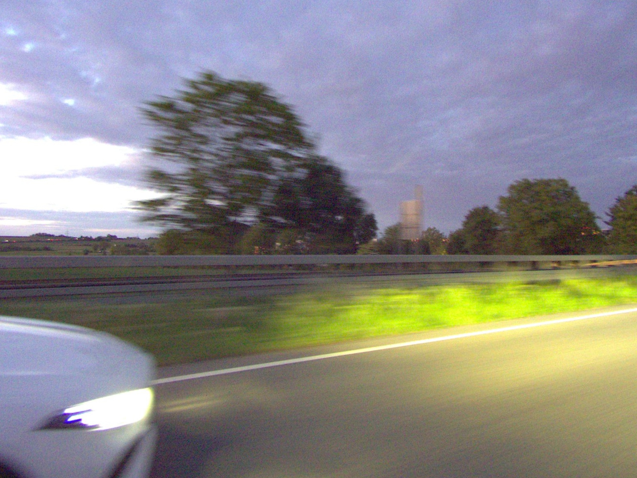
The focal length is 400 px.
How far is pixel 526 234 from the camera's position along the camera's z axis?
164 feet

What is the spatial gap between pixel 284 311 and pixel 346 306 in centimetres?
121

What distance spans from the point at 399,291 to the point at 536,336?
2932mm

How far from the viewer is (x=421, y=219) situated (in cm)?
2696

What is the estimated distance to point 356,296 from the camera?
8526mm

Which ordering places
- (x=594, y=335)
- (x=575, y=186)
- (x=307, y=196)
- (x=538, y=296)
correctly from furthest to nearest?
(x=575, y=186) → (x=307, y=196) → (x=538, y=296) → (x=594, y=335)

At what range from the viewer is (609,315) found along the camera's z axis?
8721 mm

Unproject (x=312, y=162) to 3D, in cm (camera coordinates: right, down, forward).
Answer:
(-38, -442, 2425)

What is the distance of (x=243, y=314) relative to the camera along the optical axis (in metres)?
7.00

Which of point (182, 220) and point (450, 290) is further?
point (182, 220)

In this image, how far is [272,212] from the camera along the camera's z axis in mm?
23092

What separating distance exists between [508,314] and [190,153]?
674 inches

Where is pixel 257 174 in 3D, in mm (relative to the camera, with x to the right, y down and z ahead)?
(-3449, -3491, 22522)

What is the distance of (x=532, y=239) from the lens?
4790 centimetres

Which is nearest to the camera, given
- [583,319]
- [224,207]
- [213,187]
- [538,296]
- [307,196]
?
[583,319]

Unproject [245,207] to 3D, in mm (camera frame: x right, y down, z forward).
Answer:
(-3922, -1621, 21565)

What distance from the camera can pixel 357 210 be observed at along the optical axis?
25.0 m

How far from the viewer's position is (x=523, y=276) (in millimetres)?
13131

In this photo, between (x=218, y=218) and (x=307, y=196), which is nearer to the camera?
(x=218, y=218)

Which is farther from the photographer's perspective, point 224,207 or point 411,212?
point 411,212

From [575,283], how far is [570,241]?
1607 inches

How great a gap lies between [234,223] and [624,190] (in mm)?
51845

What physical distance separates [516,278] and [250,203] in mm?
12591
